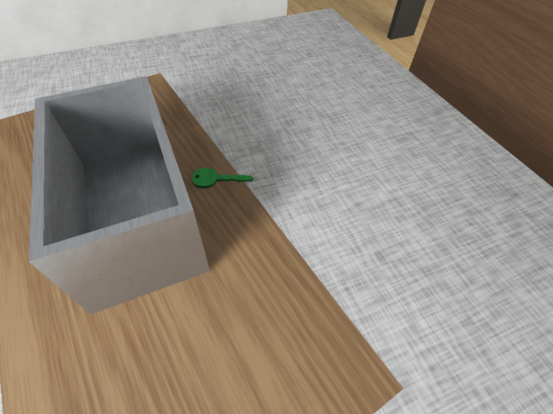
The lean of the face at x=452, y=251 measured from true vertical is 90 degrees.
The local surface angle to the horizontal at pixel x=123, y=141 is 90 degrees.
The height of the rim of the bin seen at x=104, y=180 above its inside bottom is 3 inches.
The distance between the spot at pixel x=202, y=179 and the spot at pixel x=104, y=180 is 3 inches.
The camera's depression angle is 53 degrees.
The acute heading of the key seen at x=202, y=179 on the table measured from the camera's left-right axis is 0 degrees.
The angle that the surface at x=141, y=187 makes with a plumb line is 90 degrees.
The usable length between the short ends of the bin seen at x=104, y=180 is 5 inches.
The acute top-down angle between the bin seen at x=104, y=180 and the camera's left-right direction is 66 degrees.
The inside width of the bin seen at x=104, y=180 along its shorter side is 3 inches.
